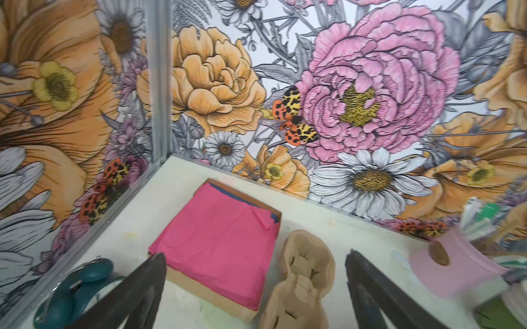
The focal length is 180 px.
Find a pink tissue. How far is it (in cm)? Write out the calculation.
Location: (216, 240)
Opposite edges: (174, 217), (268, 264)
Size in the image = √((268 − 174)² + (264 − 217)²) = 105 px
True size ≈ 20.9 cm
Depth = focal length × true size / size in the image = 180 × 20.9 / 105 = 35.8 cm
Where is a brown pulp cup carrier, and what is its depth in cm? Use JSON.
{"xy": [293, 309], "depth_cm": 32.8}
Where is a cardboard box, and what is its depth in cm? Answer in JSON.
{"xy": [237, 310], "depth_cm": 30.5}
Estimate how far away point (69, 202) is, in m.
0.336
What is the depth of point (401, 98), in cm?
42.5
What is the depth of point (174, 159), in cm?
57.1
